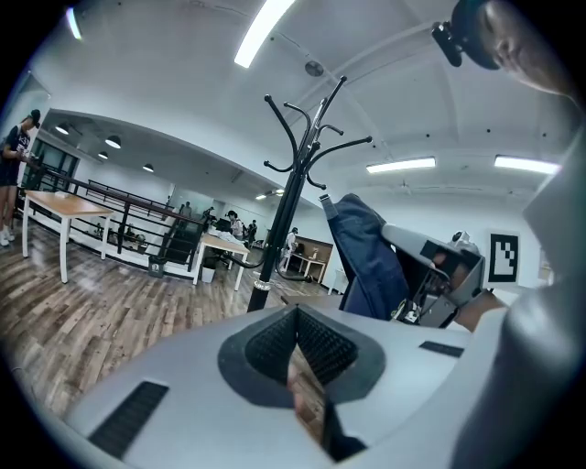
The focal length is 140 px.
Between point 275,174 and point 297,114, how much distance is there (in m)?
1.26

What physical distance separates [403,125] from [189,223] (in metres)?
3.87

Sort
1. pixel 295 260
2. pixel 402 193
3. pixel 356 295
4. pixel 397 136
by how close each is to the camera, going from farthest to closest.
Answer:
pixel 295 260 > pixel 402 193 > pixel 397 136 > pixel 356 295

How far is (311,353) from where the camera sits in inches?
3.18

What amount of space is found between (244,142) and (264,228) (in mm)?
3383

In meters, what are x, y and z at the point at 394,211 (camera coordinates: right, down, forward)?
(2.527, -0.600, 2.996)

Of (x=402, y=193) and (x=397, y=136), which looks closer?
(x=397, y=136)

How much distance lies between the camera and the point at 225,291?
201.9cm

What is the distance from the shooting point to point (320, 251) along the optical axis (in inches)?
180.40

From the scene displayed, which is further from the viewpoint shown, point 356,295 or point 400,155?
point 400,155

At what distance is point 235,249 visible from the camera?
2208mm

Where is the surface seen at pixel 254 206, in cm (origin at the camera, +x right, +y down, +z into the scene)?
(-148.9, -108.1, 507.2)

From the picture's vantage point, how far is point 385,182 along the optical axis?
2.97 metres

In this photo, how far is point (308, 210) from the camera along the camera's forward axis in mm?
5284

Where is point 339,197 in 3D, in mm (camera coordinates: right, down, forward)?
(1341, -1102, 3854)

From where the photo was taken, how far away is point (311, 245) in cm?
495.3

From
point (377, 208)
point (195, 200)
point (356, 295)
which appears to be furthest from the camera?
point (195, 200)

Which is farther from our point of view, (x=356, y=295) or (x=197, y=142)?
(x=197, y=142)

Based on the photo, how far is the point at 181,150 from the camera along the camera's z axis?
318.0 cm

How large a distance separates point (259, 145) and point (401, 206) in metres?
3.53

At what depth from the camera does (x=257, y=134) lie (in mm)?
2336

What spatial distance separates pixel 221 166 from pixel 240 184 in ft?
3.02

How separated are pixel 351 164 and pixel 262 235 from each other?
3.85 meters
